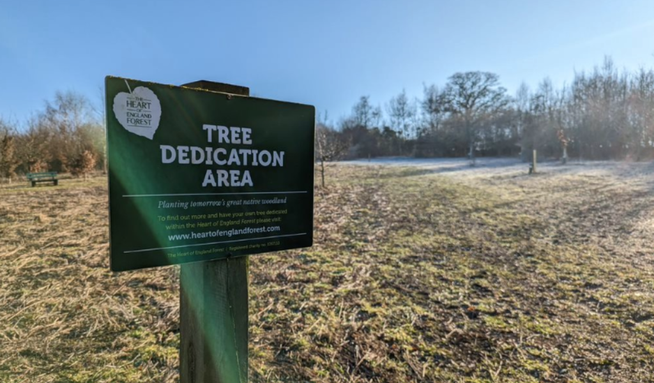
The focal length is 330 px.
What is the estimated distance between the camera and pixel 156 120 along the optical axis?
136cm

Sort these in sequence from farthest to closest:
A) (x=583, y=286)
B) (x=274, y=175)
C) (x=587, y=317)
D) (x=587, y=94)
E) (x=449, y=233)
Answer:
(x=587, y=94)
(x=449, y=233)
(x=583, y=286)
(x=587, y=317)
(x=274, y=175)

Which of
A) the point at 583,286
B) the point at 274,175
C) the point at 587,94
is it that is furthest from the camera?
the point at 587,94

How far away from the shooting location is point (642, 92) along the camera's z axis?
31938mm

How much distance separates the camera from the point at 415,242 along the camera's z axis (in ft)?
19.6

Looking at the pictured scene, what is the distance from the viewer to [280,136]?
66.1 inches

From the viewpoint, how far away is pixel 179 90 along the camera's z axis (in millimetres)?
1391

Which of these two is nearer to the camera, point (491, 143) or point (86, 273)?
point (86, 273)

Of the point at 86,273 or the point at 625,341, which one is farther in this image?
the point at 86,273

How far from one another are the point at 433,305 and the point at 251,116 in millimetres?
3063

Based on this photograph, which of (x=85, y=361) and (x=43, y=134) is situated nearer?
(x=85, y=361)

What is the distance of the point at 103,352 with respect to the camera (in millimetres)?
2703

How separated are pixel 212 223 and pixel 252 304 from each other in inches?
94.1

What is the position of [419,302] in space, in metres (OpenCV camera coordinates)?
(1.04, 1.25, 3.72)

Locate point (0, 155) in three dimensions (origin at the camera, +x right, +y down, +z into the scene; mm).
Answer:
(-14604, -1616, 14852)

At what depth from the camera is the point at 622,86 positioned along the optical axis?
35188 millimetres

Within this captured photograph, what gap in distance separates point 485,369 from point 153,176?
2.78 m

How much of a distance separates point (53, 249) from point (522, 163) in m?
29.8

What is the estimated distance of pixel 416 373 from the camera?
256cm

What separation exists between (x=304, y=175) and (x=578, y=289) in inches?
167

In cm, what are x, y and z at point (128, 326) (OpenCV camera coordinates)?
(-185, 126, 309)

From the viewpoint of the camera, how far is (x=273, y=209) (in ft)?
5.44

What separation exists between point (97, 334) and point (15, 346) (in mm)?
563
